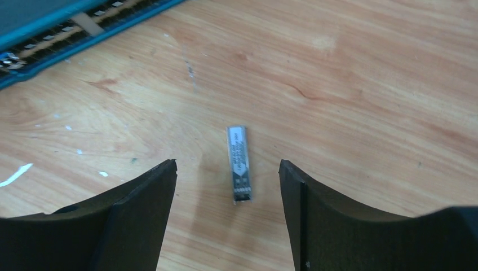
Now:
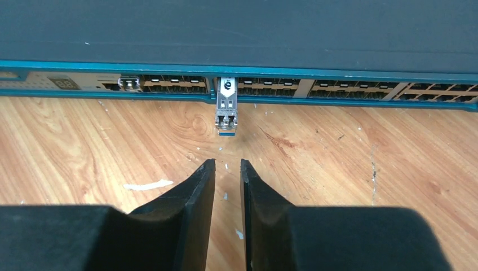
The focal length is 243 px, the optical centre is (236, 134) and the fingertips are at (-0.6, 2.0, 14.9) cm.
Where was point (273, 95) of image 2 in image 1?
[72, 44]
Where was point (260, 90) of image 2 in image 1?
[54, 47]
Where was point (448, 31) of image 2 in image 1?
out of view
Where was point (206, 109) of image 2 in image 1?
[26, 87]
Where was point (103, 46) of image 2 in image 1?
out of view
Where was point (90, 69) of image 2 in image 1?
out of view
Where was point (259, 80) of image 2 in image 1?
[35, 40]
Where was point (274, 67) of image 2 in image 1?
[29, 23]
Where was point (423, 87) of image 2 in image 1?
out of view
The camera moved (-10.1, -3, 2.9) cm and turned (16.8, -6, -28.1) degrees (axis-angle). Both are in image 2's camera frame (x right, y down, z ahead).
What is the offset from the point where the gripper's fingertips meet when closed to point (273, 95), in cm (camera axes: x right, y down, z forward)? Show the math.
In image 1: (72, 44)
Lens distortion: small
Without the rotation = (72, 44) rotated by (-16.8, 6, 28.1) degrees = (155, 69)
Shift in x = 155 - 273 = -118 px
Pixels from centre = 155 - 236 = -81 px
Depth = (focal length * move right - pixels from centre * move ahead) / shift = (243 * (-10.1) - (-81) * 2.9) / (-118) = (-2454.3 - (-234.9)) / (-118) = -2219.4 / (-118) = 18.8 cm
Right of the camera = (x - centre x) * depth / focal length = (273 - 236) * 18.8 / 243 = 2.9 cm
Down from the camera = (y - centre y) * depth / focal length = (95 - 134) * 18.8 / 243 = -3.0 cm
From the fingertips = (right, down, depth) - fingertips = (2.9, -3.0, 18.8) - (-0.6, 2.0, 14.9) = (3.5, -5.0, 3.9) cm
Between the fingers? no
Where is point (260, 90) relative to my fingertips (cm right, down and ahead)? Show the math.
In image 1: (54, 47)
Lens distortion: small
Without the rotation = (54, 47) rotated by (-16.8, 6, 28.1) degrees = (141, 64)
Shift in x = 141 - 260 = -119 px
Pixels from centre = 141 - 236 = -95 px
Depth = (focal length * move right - pixels from centre * move ahead) / shift = (243 * (-10.1) - (-95) * 2.9) / (-119) = (-2454.3 - (-275.5)) / (-119) = -2178.8 / (-119) = 18.3 cm
Right of the camera = (x - centre x) * depth / focal length = (260 - 236) * 18.3 / 243 = 1.8 cm
Down from the camera = (y - centre y) * depth / focal length = (90 - 134) * 18.3 / 243 = -3.3 cm
From the fingertips = (right, down, depth) - fingertips = (1.8, -3.3, 18.3) - (-0.6, 2.0, 14.9) = (2.4, -5.3, 3.4) cm
Between the fingers? no
